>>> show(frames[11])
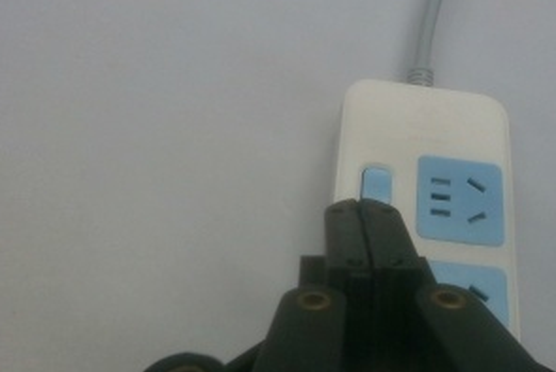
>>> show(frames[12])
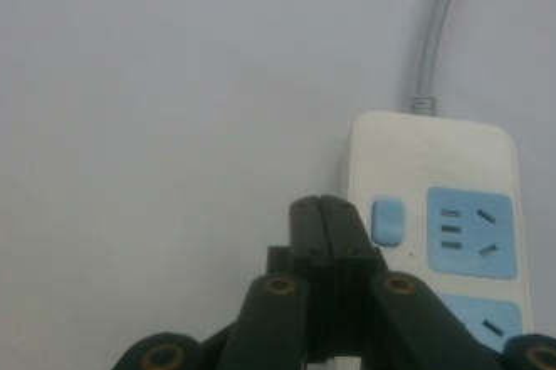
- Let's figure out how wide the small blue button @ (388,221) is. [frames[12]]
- 1.2 cm
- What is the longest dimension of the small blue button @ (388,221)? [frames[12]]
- 1.9 cm
